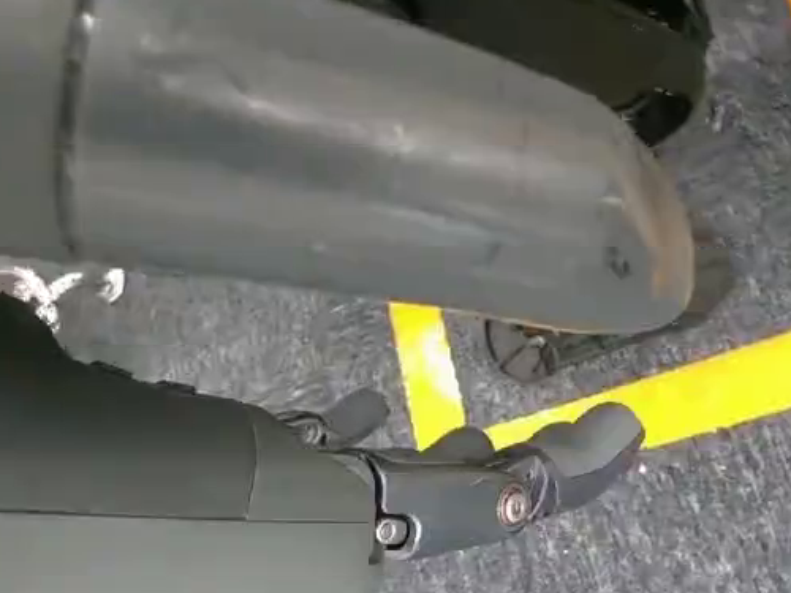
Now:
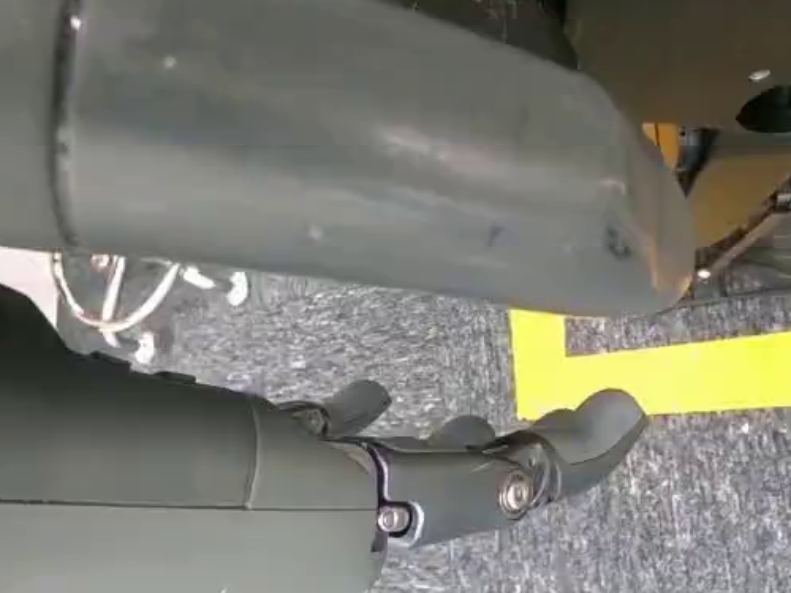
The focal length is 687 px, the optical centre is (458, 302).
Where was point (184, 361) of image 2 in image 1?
hidden
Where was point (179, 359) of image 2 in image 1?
hidden
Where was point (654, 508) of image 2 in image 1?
[573, 566]
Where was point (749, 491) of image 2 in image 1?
[657, 529]
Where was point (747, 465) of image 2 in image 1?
[651, 505]
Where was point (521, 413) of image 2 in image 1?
hidden
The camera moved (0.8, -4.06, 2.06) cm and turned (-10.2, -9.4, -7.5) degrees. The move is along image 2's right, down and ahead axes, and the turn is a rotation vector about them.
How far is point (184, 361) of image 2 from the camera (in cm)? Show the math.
Same point in image 1: hidden, so can't triangulate
Depth ~ 111.5 cm
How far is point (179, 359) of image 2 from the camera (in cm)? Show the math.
Same point in image 1: hidden, so can't triangulate
Depth ~ 112.3 cm
